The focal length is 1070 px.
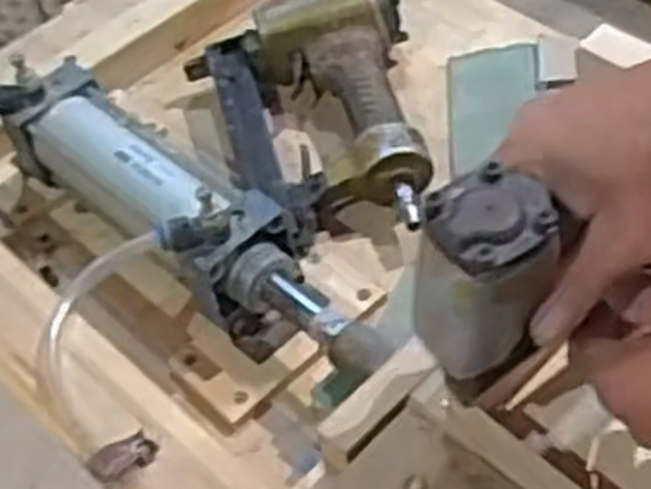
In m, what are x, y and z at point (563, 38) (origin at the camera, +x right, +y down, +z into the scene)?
(0.180, -0.155, 0.788)

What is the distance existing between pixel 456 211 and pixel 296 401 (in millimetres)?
246

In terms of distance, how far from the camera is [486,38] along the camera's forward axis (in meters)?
0.80

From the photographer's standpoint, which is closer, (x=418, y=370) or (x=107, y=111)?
(x=418, y=370)

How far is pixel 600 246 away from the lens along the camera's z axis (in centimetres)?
43.5

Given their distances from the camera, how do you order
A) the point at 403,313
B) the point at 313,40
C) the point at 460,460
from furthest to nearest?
the point at 313,40 → the point at 403,313 → the point at 460,460

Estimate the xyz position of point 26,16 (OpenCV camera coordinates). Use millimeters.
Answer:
(-443, -341, 1638)

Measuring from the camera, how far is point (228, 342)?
64.3 cm

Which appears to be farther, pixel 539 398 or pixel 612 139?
pixel 539 398

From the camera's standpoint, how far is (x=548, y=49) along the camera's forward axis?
30.78 inches

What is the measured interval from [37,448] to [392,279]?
284 millimetres

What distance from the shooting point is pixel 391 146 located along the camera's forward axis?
68.0 cm

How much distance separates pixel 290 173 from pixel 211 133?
0.07 m

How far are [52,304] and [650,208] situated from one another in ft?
1.05

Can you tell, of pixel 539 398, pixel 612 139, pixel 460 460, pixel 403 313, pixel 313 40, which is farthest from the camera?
pixel 313 40

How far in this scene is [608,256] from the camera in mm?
437

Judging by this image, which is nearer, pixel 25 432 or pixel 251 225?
pixel 25 432

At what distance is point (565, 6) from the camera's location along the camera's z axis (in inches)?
31.97

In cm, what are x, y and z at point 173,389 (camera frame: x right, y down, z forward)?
(-8.8, 8.5, 64.1)

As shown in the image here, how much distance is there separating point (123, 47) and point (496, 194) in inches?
18.31

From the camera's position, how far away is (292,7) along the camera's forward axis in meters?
0.77

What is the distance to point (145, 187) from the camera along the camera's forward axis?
653 millimetres

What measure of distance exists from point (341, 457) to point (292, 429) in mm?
101
